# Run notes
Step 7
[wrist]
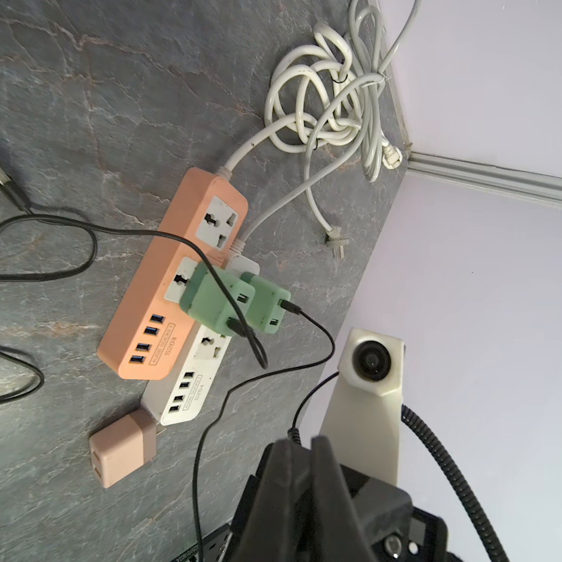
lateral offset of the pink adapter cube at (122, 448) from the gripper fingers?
left: 14.1 centimetres

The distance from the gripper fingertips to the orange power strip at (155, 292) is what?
17.4 centimetres

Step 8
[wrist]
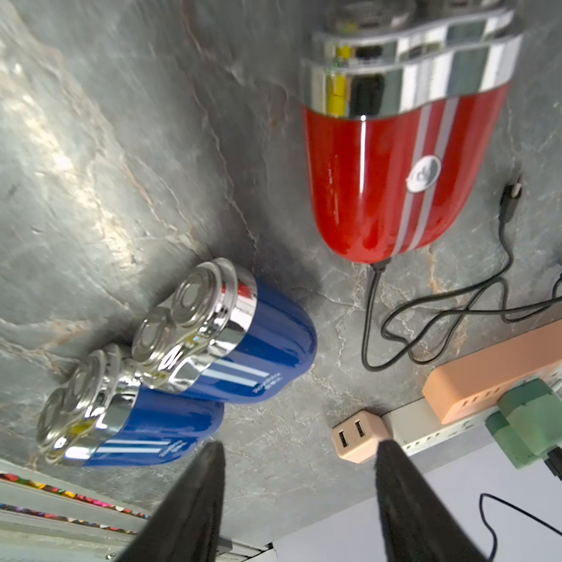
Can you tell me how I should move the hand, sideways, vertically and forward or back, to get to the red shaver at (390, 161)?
right: 2.5 centimetres, up: 7.6 centimetres, forward: 2.4 centimetres

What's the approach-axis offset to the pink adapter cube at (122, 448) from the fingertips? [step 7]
11.1 centimetres

